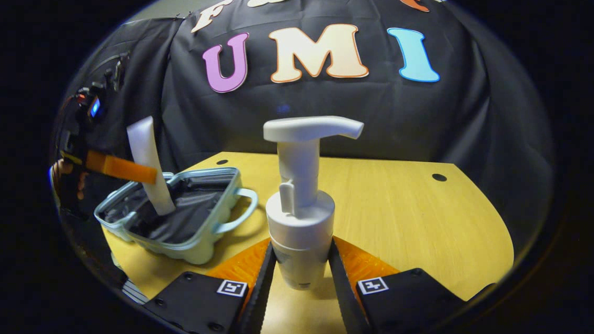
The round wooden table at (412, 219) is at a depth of 0.294 m.
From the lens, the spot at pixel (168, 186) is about 0.383 m away.
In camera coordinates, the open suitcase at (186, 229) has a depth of 0.305 m.
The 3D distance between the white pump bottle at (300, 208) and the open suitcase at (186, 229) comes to 0.367 m.
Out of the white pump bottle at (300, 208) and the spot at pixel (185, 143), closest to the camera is the white pump bottle at (300, 208).
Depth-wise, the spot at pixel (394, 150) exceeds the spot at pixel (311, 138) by 0.499 m.
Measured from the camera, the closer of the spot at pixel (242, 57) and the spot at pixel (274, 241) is the spot at pixel (274, 241).
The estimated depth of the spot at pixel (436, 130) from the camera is 0.469 m.
